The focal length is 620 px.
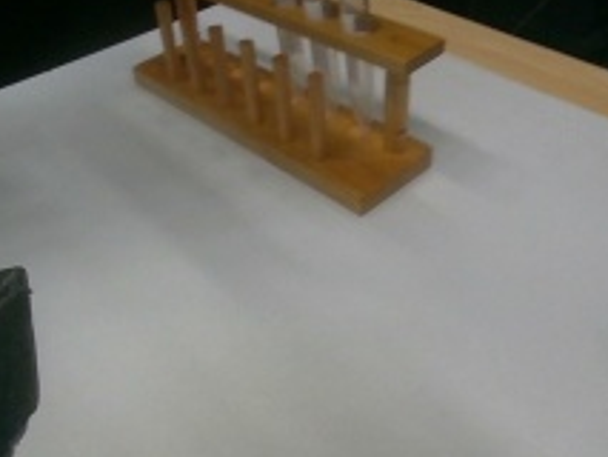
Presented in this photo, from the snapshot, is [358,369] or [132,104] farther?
[132,104]

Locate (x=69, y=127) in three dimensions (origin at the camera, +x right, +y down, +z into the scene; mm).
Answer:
(-173, -75, 453)

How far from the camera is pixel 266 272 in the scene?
337mm

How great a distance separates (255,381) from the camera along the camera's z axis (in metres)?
0.285

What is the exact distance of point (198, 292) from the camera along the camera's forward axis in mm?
327

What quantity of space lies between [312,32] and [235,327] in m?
0.177

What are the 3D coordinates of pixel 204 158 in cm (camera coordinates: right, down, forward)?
(-6.7, -4.7, 41.6)

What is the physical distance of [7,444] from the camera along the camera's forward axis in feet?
0.255

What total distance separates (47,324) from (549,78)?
1.391ft

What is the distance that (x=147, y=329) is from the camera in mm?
309

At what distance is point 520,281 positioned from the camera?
0.326 meters

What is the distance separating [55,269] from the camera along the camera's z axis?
1.125ft

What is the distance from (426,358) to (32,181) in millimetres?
279

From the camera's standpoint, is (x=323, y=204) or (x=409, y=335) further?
(x=323, y=204)

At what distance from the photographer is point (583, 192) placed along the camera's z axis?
1.239ft

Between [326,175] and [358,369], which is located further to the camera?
[326,175]

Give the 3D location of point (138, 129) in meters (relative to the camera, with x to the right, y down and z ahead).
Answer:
(-0.120, -0.071, 0.447)

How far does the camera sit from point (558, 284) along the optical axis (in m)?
0.325

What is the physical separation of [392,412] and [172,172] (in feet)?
0.719

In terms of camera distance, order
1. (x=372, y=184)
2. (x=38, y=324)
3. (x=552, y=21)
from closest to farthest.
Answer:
(x=38, y=324)
(x=372, y=184)
(x=552, y=21)

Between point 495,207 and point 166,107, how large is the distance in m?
0.249

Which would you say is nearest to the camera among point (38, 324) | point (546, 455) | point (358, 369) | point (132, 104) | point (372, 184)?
point (546, 455)

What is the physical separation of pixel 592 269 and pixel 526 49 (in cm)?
28.9
